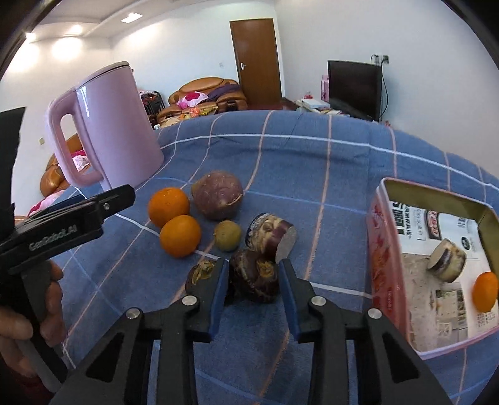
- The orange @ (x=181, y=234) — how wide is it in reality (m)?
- 0.04 meters.
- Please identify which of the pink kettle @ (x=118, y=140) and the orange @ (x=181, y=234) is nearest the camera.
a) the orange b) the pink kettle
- a
